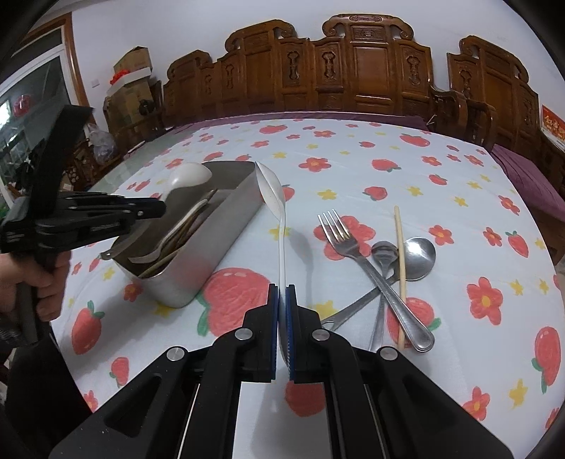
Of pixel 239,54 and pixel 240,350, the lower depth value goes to pixel 240,350.
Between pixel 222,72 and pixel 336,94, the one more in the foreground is pixel 336,94.
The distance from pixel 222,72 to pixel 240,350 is 172.0 centimetres.
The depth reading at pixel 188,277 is 19.3 centimetres.
